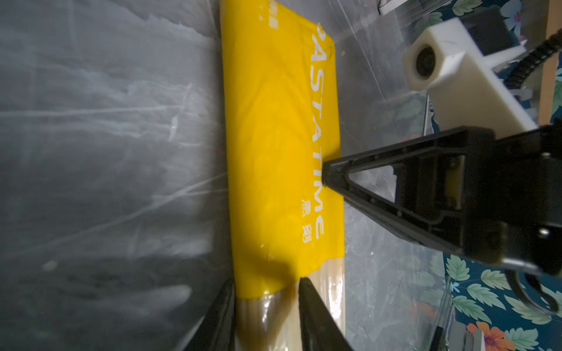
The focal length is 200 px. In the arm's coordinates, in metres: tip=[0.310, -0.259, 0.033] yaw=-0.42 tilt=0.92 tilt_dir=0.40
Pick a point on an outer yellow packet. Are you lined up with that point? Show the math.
Outer yellow packet: at (278, 50)
Going straight down, the gripper lands at: (268, 290)
Gap right in the image ≈ -0.002 m
Gap up in the image ≈ 0.113 m
Image right, in the arm's axes = (cos(yaw), sin(yaw)) = (cos(-0.42), sin(-0.42)) = (0.913, -0.408)
Image up, in the arm's axes = (-sin(yaw), cos(yaw)) = (0.408, 0.913)
Move = gap right × image right + gap up × image up = -0.002 × (0.913, -0.408) + 0.113 × (0.408, 0.913) = (0.044, 0.104) m
Target = tip + move = (0.310, -0.259) + (0.044, 0.104) = (0.354, -0.155) m
Length of the move = √(0.044² + 0.104²) = 0.113 m
Lined up (within 0.02 m)? 0.113 ≥ 0.02, so no
